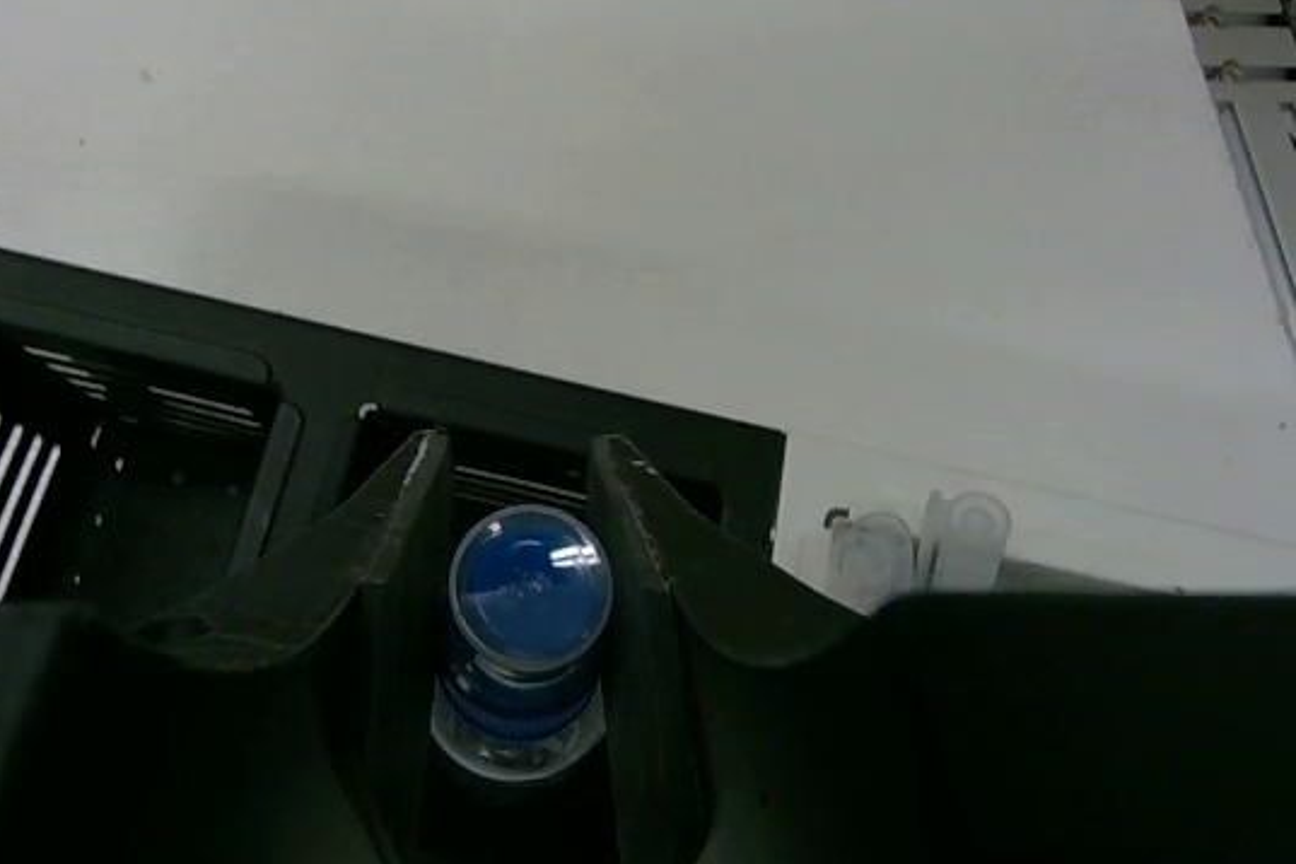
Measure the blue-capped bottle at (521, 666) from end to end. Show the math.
Actual span ≈ 3.6 cm
Endpoints: (515, 781), (531, 504)
Span in pixels = √((531 - 515)² + (781 - 504)²) = 277 px
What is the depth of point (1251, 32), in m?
0.429
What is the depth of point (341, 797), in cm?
6.8
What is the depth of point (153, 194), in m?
0.340
